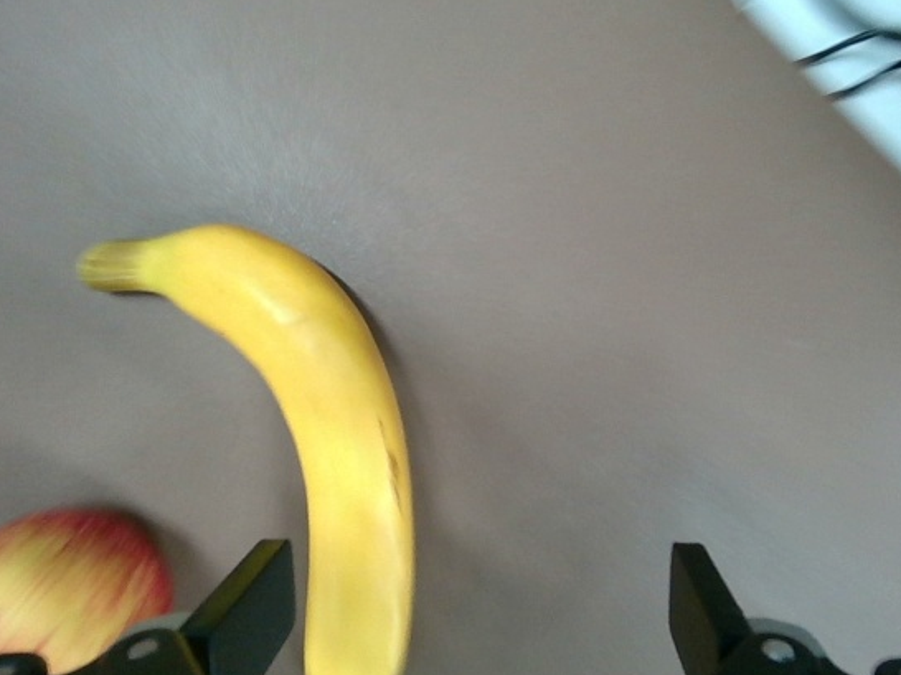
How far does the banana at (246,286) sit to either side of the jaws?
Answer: 7.7 centimeters left
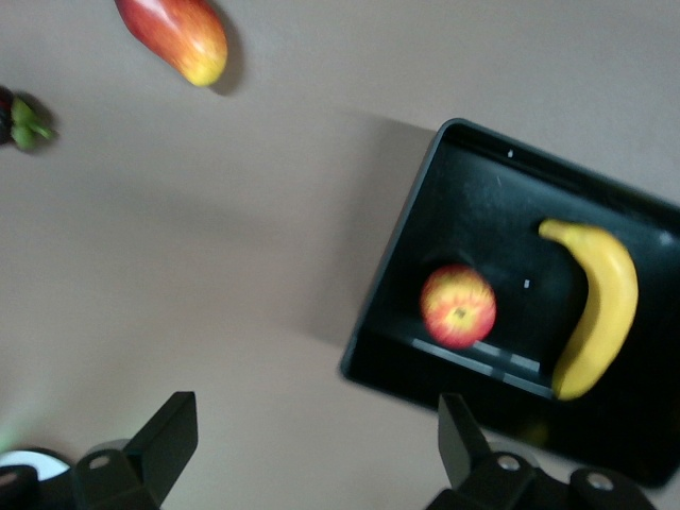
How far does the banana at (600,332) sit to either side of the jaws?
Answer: 25.7 centimeters right
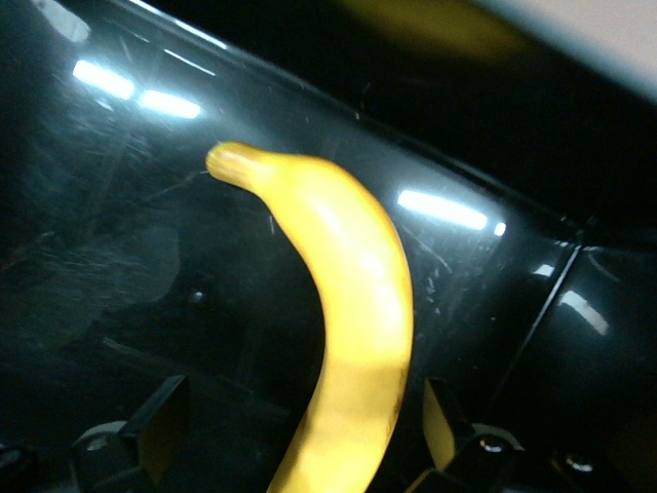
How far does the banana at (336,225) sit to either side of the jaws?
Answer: 1.2 centimeters right
